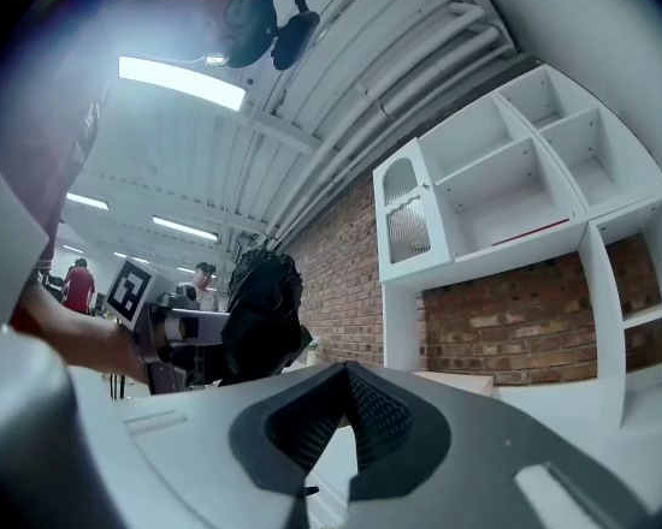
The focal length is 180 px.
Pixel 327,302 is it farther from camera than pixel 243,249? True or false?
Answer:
False
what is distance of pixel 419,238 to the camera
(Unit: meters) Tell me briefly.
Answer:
About 0.62 metres.
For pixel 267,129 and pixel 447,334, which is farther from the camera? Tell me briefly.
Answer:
Pixel 267,129 is farther.
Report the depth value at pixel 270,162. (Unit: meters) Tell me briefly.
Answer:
Around 2.02 metres.
